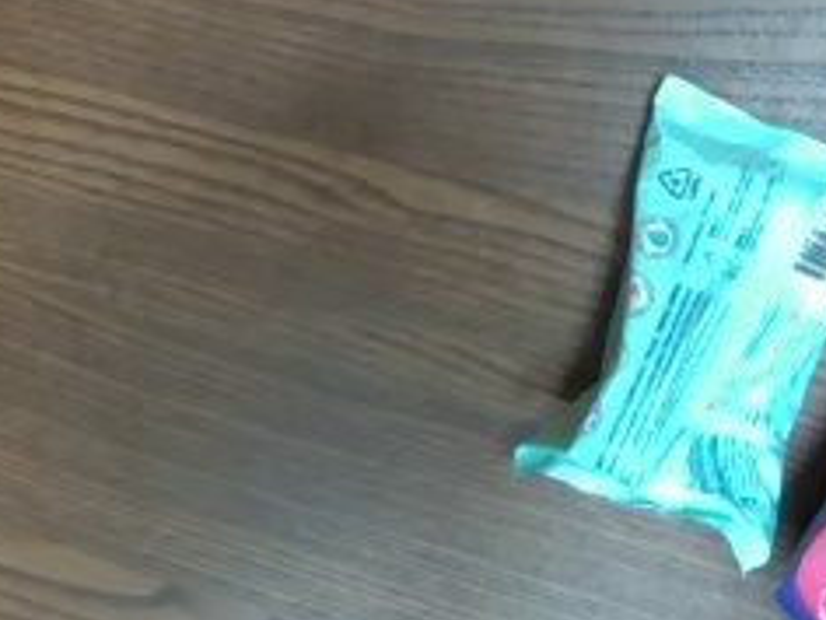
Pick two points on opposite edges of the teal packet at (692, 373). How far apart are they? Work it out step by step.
True size ≈ 12.0 cm
Edges: (633, 504), (801, 138)
Size in pixels = √((801 − 633)² + (504 − 138)²) = 403 px
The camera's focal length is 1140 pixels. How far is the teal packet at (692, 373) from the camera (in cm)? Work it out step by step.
Depth = focal length × true size ÷ size in pixels = 1140 × 12.0 ÷ 403 = 33.9 cm
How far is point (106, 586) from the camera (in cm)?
40.7
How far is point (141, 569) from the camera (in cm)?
40.4
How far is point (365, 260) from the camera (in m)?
0.375
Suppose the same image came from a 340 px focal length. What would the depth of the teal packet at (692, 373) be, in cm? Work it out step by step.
Depth = focal length × true size ÷ size in pixels = 340 × 12.0 ÷ 403 = 10.1 cm
